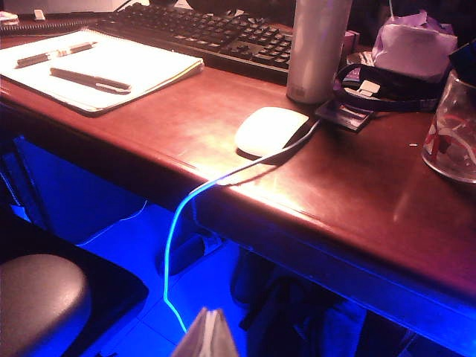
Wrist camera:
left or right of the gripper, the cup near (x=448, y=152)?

Right, that's it.

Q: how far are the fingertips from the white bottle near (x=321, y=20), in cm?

I estimate 39.7 centimetres.

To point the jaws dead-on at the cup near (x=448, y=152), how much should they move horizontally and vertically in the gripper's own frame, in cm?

To line the gripper up with the cup near (x=448, y=152) in its own frame, it should move 20.4 centimetres to the right and 5.7 centimetres down.

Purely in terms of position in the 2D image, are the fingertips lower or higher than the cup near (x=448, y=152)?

The fingertips are lower in the 2D image.

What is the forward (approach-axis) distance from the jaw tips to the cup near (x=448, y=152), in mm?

Roughly 236 millimetres.

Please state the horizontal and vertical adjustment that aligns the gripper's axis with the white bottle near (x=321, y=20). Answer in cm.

It's 9.8 centimetres to the right and 4.9 centimetres up.

